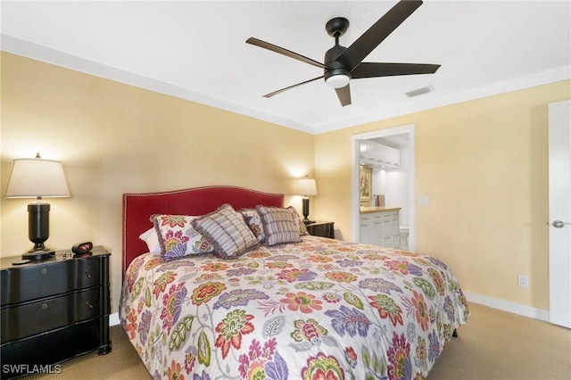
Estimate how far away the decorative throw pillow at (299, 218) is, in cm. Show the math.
Opposite edges: (290, 205), (306, 235)
Real span ≈ 40.7 cm
Span in pixels = sqrt((306 - 290)^2 + (235 - 205)^2) = 34 px
Focal length ≈ 250 px
Depth = focal length * real span / span in pixels = 250 * 40.7 / 34 = 299.3 cm
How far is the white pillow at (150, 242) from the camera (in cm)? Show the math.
Opposite edges: (145, 231), (160, 254)
Real span ≈ 24.7 cm
Span in pixels = sqrt((160 - 145)^2 + (254 - 231)^2) = 27 px
Depth = focal length * real span / span in pixels = 250 * 24.7 / 27 = 228.7 cm
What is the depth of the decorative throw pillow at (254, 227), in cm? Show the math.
Opposite edges: (246, 208), (264, 242)
Real span ≈ 39.2 cm
Span in pixels = sqrt((264 - 246)^2 + (242 - 208)^2) = 38 px
Depth = focal length * real span / span in pixels = 250 * 39.2 / 38 = 257.9 cm
